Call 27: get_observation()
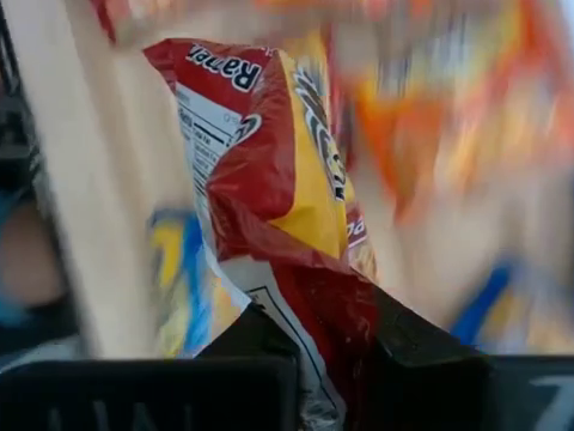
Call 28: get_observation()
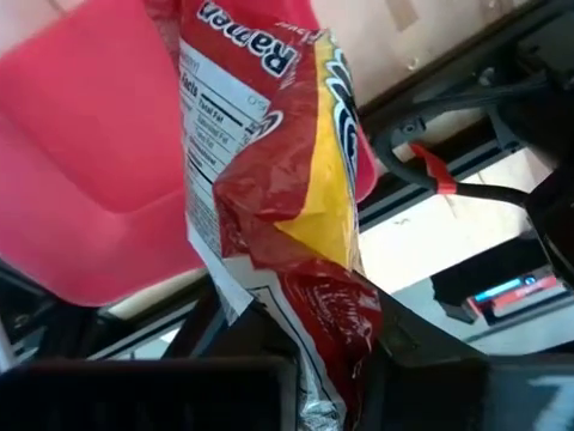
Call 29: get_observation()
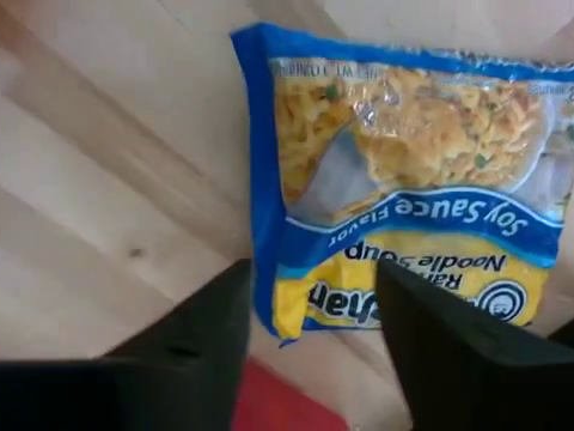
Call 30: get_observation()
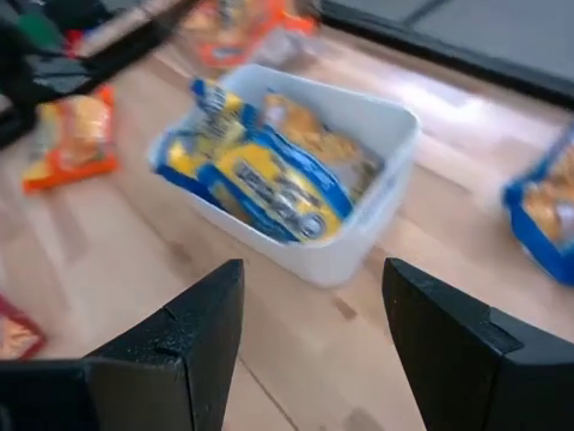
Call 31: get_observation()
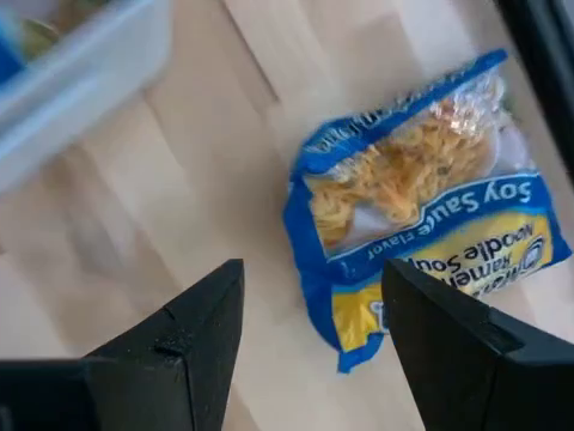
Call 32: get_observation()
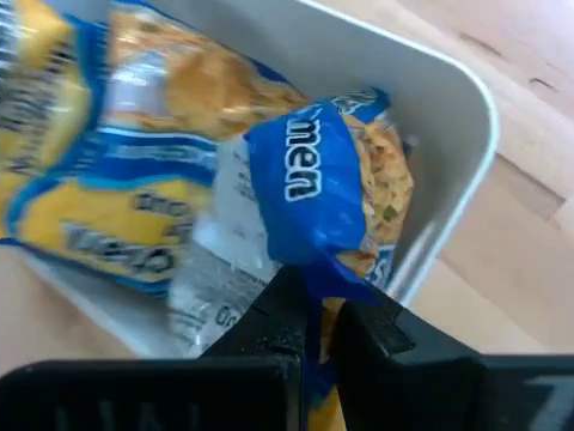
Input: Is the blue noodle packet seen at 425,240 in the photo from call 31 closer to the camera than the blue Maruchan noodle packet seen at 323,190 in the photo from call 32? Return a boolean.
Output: false
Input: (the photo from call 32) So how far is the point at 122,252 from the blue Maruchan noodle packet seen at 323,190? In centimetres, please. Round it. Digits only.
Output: 9
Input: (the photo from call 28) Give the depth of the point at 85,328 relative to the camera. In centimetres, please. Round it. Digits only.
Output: 29
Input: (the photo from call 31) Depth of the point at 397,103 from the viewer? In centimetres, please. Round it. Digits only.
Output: 18
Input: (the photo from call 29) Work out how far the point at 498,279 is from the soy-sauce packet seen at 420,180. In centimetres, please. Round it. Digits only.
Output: 6
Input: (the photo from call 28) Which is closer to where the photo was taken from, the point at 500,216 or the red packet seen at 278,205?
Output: red packet seen at 278,205
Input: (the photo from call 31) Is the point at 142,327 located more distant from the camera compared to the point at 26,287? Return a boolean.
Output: false
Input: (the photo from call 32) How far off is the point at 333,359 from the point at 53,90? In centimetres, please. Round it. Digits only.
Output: 13
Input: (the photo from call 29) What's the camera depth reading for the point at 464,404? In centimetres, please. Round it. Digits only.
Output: 7
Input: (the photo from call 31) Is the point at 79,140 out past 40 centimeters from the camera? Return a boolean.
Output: false
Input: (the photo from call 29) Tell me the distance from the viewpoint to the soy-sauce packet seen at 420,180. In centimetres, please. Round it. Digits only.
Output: 13
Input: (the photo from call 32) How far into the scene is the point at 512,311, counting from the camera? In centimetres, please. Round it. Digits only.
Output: 17
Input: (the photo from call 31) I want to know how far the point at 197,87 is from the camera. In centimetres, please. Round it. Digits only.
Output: 19
